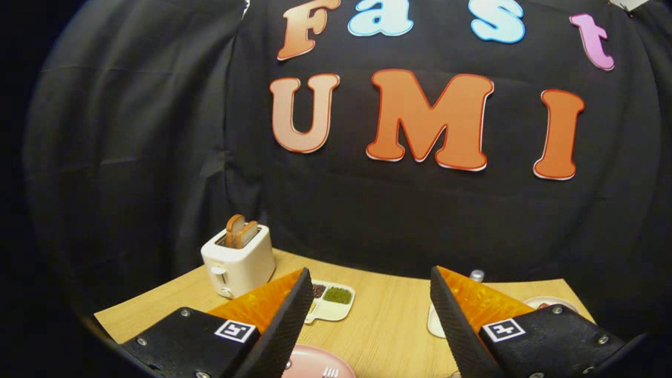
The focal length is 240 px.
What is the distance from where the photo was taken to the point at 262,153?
3.258ft

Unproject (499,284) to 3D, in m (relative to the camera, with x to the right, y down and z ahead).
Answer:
(0.487, 0.358, 0.576)

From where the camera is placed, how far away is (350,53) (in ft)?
2.340

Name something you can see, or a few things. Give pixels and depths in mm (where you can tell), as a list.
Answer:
- white dish (547, 300): 396 mm
- pink plate (311, 368)
- divided tray (332, 301): 573 mm
- white toaster (238, 260): 501 mm
- desk (390, 340): 436 mm

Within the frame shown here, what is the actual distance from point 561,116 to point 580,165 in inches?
7.50

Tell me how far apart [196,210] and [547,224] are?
1383 millimetres

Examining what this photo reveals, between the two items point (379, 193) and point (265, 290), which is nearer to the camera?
point (265, 290)

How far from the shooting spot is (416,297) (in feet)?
1.961

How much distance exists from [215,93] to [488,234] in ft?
4.189

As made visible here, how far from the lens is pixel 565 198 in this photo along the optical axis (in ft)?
1.670

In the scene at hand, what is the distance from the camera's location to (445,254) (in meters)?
0.741

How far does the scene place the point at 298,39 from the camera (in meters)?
0.793

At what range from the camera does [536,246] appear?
0.589m

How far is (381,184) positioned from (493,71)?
0.551 meters

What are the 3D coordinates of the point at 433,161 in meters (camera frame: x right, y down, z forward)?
(0.292, -0.095, 0.686)

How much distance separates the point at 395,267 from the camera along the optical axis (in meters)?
0.841

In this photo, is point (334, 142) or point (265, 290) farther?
point (334, 142)
